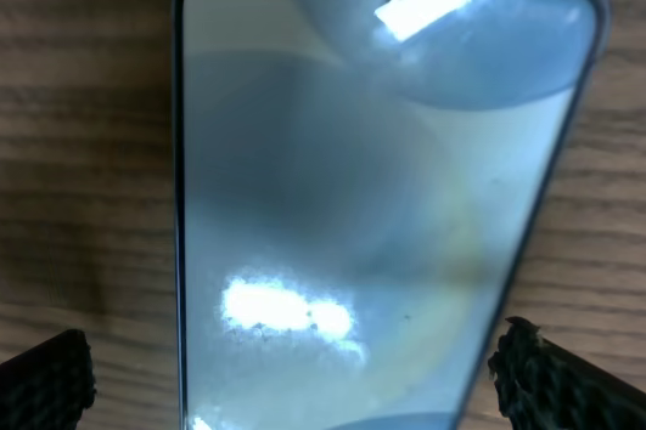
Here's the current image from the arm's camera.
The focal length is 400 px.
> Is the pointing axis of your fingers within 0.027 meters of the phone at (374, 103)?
no
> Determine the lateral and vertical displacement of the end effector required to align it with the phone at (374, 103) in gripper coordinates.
0.020 meters to the right, then 0.056 meters up
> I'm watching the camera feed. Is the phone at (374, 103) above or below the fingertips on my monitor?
above
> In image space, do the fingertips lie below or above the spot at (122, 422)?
above
